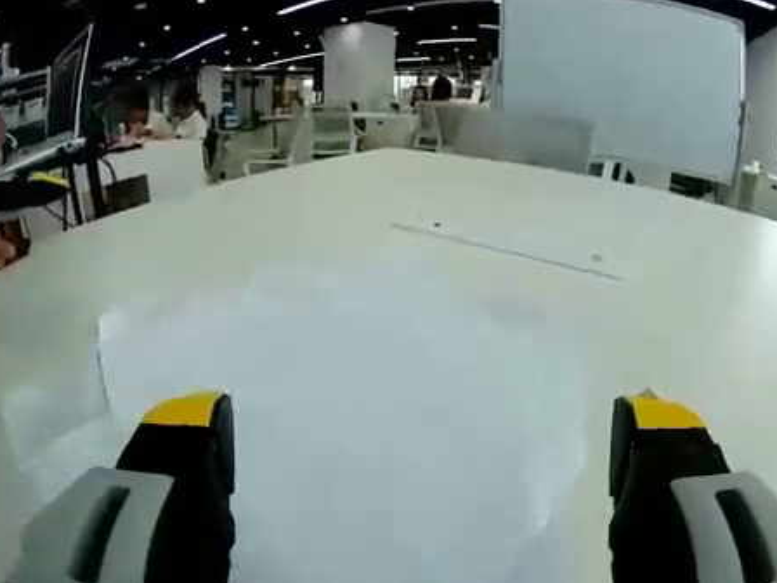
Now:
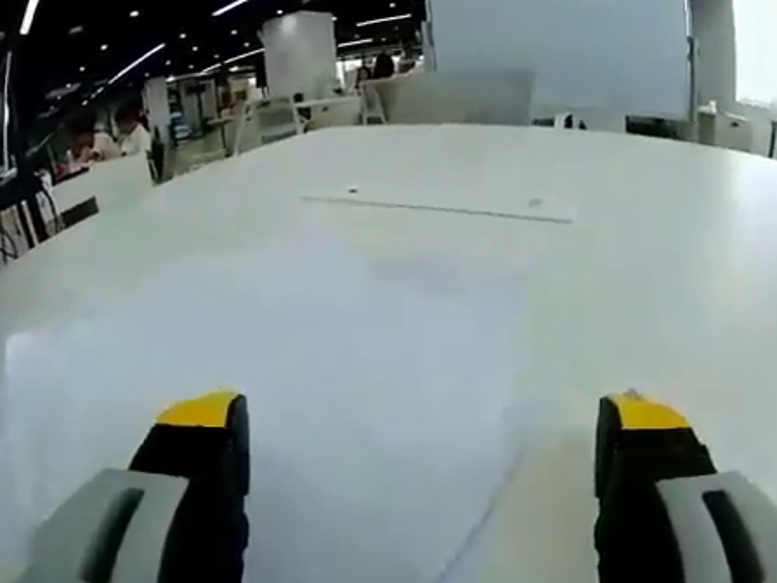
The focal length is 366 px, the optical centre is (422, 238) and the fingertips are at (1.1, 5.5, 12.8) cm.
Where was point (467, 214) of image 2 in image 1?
[528, 259]
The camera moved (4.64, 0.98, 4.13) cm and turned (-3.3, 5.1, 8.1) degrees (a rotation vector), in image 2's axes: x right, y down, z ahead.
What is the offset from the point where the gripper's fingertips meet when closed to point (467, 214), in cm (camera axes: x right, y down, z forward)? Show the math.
Match in image 1: (528, 259)
Lens distortion: too large to triangulate
Estimated depth ≈ 33.2 cm
Right of the camera = (x − centre x) × depth / focal length = (467 − 422) × 33.2 / 366 = 4.1 cm
Down from the camera = (y − centre y) × depth / focal length = (214 − 238) × 33.2 / 366 = -2.2 cm
Offset = (right, down, depth) − fingertips = (4.1, -2.2, 33.2) − (1.1, 5.5, 12.8) = (3.0, -7.7, 20.4) cm
Between the fingers? no
